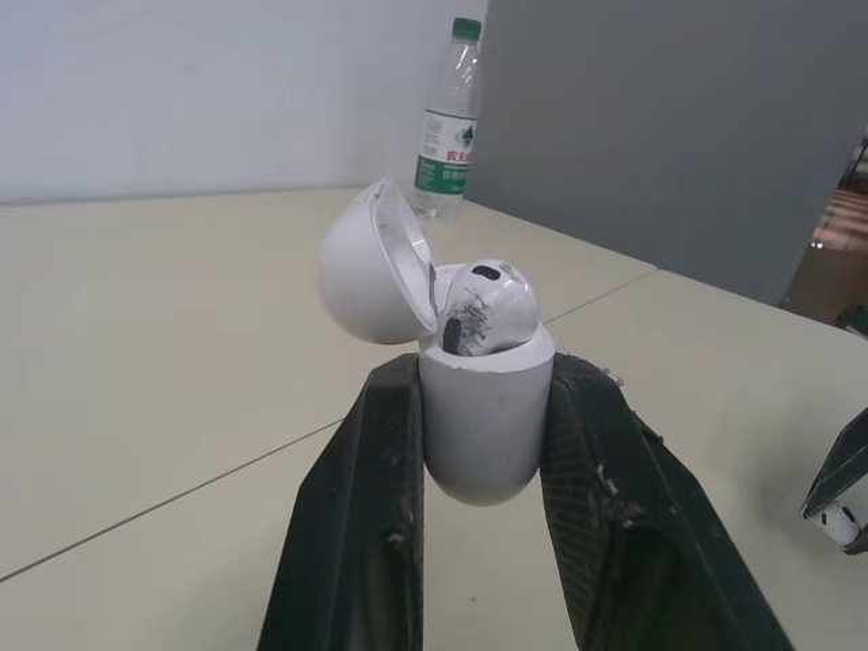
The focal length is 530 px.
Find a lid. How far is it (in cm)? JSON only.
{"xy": [375, 278], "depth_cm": 7.2}
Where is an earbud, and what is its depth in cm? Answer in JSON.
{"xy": [490, 318], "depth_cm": 7.5}
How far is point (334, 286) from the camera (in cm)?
7.5
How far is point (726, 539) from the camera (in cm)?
6.0
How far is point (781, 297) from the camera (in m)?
0.735
